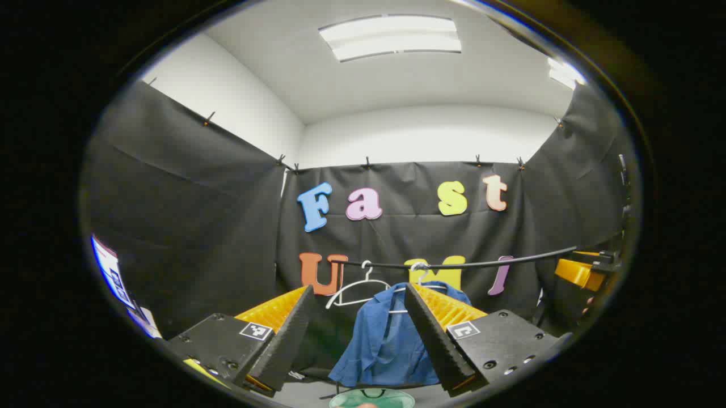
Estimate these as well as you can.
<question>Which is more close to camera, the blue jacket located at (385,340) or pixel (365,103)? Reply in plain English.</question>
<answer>Of the blue jacket located at (385,340) and pixel (365,103), the shallower in depth is the blue jacket located at (385,340).</answer>
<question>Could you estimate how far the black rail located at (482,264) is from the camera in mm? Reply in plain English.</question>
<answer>The black rail located at (482,264) lies at roughly 369 millimetres from the camera.</answer>
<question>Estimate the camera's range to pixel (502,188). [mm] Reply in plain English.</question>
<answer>In this image, the depth of pixel (502,188) is roughly 856 millimetres.</answer>
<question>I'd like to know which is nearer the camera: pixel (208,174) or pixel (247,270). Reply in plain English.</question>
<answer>Out of pixel (208,174) and pixel (247,270), closest to the camera is pixel (208,174).</answer>
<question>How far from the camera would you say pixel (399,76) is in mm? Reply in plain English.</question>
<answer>The range from the camera to pixel (399,76) is 1519 millimetres.</answer>
